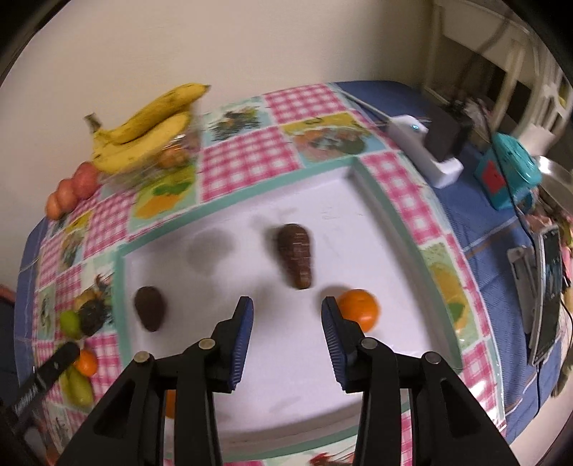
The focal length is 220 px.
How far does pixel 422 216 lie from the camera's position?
206mm

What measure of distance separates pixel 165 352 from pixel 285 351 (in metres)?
0.124

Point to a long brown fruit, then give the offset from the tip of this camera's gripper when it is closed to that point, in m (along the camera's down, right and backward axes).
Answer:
(297, 256), offset (-0.028, 0.009, -0.047)

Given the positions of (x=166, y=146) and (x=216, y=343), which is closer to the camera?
(x=216, y=343)

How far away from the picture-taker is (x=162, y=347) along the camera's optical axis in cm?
18.3

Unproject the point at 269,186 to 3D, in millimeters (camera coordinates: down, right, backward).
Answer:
(-60, -16, -215)

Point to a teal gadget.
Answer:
[509,172]

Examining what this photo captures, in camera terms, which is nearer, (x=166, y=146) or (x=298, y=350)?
(x=298, y=350)

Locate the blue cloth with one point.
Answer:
[483,251]

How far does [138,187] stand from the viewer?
293 mm

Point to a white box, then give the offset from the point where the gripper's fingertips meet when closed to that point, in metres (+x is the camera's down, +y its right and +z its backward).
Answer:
[425, 154], offset (-0.151, 0.174, -0.087)

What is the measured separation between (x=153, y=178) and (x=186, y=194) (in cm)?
9.8

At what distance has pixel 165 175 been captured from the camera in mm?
290

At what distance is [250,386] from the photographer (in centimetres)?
16.2

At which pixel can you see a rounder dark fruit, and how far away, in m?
(150, 311), 0.173 m

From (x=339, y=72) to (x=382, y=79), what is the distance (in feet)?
0.375

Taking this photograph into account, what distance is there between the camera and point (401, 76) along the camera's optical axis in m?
0.350

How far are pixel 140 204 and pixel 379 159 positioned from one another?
13.22 inches

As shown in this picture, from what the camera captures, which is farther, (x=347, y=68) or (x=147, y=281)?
(x=347, y=68)

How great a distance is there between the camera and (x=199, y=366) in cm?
6.2

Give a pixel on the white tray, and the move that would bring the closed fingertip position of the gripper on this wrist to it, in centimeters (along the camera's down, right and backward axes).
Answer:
[358, 207], offset (-7.6, 7.5, -8.7)

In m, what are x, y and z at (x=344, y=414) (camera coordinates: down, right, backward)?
(0.143, 0.050, -0.142)

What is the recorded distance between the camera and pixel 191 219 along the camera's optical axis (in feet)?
0.704
